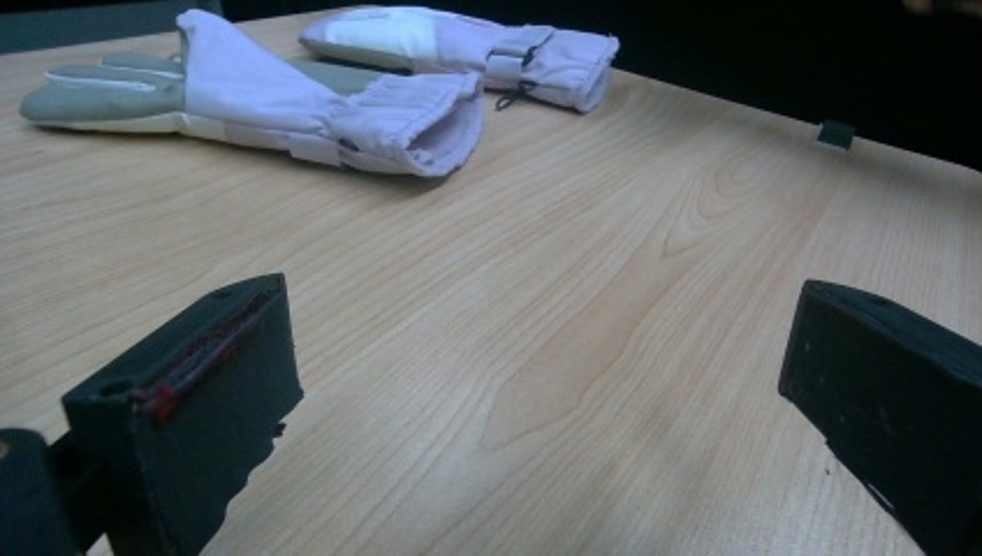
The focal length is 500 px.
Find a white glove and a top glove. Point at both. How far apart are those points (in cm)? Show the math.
White glove: pixel (232, 98), depth ≈ 25.6 cm
Top glove: pixel (543, 63), depth ≈ 35.0 cm
Offset across the image ≈ 17.8 cm
Depth offset = 35.0 − 25.6 = 9.4 cm
Straight-line distance = √(offset across the image² + depth offset²) = √(17.8² + 9.4²) = 20.1 cm
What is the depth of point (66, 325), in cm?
16.8
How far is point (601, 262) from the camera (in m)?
0.22
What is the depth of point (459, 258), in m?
0.21
